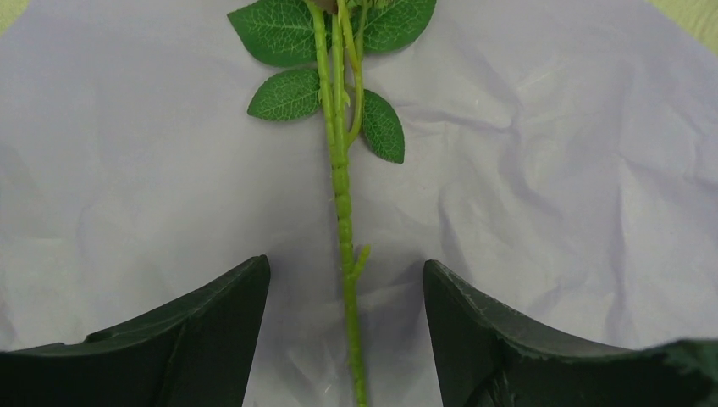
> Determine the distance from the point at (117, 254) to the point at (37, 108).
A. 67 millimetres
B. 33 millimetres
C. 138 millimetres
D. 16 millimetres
A. 67 millimetres
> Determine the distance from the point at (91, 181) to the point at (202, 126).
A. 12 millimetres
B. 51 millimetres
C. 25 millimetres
B. 51 millimetres
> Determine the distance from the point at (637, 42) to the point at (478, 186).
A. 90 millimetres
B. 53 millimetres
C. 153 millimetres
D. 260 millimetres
A. 90 millimetres
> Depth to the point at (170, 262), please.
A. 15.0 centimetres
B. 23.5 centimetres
A. 15.0 centimetres
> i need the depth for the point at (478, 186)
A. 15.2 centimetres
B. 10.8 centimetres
A. 15.2 centimetres
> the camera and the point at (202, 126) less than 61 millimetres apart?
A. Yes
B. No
B. No
